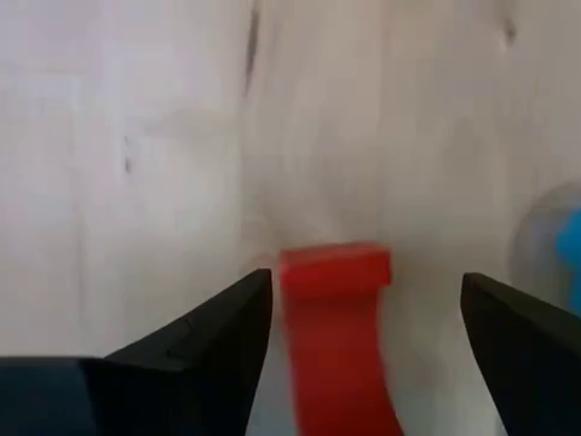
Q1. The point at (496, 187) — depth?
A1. 127 mm

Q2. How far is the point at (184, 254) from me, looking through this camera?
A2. 124 mm

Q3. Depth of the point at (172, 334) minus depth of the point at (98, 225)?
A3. -52 mm

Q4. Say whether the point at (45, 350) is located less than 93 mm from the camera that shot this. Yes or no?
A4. no

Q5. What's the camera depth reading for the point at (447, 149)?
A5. 125 mm

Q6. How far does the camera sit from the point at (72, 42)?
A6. 119 mm

